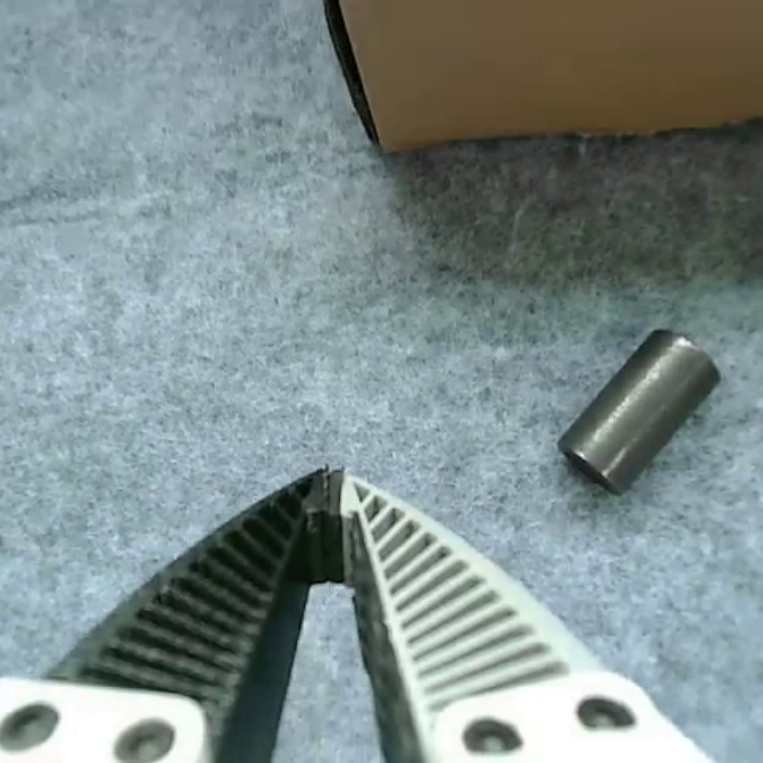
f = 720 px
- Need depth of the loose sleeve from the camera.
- Roughly 0.151 m from the viewpoint.
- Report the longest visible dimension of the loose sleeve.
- It's about 0.035 m long.
